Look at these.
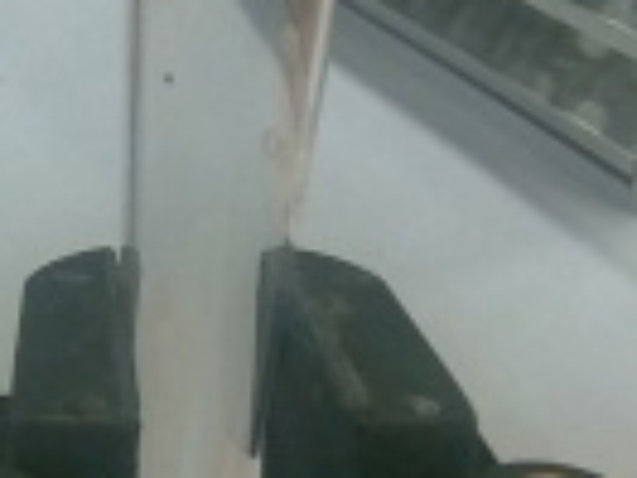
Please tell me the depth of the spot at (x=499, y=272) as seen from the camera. ~26.9cm.
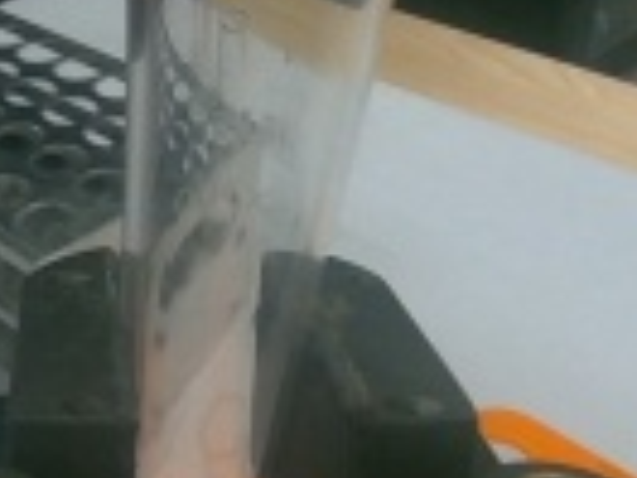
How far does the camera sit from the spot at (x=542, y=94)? ~56.0cm.
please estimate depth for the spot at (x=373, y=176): ~46.0cm.
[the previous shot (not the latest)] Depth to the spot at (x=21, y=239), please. ~28.5cm.
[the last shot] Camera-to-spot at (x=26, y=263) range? ~29.2cm.
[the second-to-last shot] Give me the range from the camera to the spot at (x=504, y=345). ~25.1cm.
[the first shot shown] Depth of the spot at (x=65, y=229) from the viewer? ~28.7cm.
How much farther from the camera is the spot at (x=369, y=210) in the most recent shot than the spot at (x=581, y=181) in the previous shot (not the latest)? 14.7cm.
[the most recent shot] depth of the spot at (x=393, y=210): ~44.0cm.
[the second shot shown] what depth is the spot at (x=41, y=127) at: ~34.8cm.
